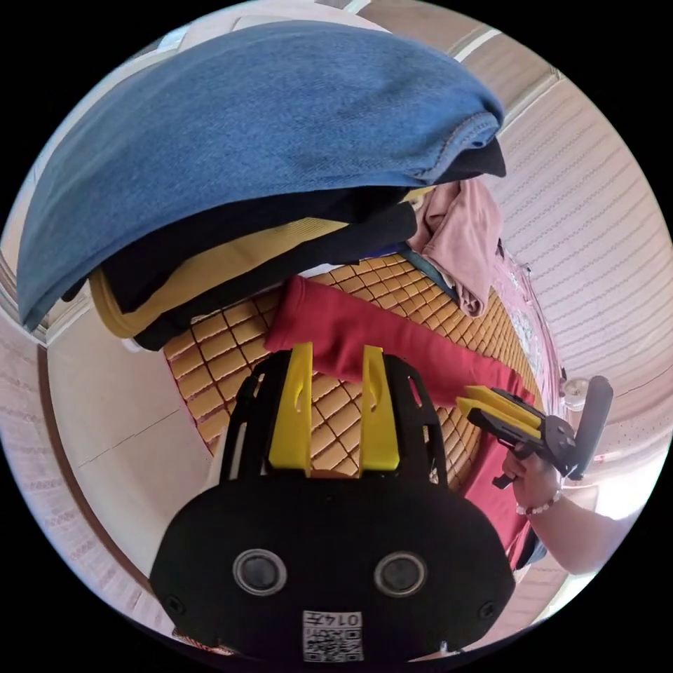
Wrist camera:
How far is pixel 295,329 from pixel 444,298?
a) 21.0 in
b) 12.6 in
b
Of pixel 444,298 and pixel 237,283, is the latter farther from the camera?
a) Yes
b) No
b
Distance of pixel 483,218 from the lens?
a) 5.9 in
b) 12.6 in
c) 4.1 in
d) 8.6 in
b
